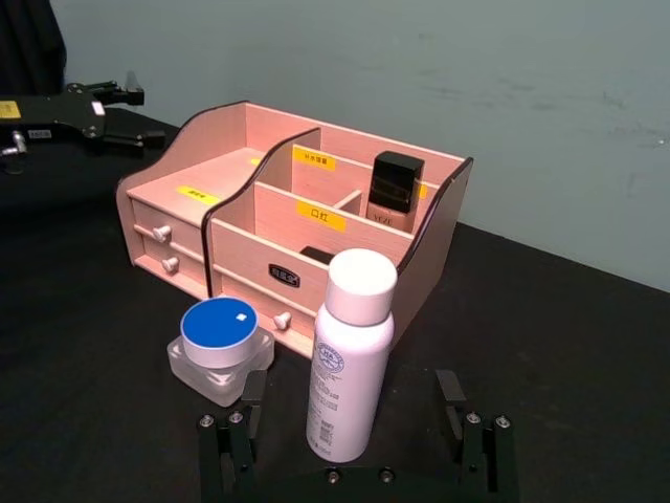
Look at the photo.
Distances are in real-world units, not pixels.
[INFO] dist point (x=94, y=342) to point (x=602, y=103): 544 mm
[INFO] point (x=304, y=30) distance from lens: 582 mm
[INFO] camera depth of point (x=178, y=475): 255 mm
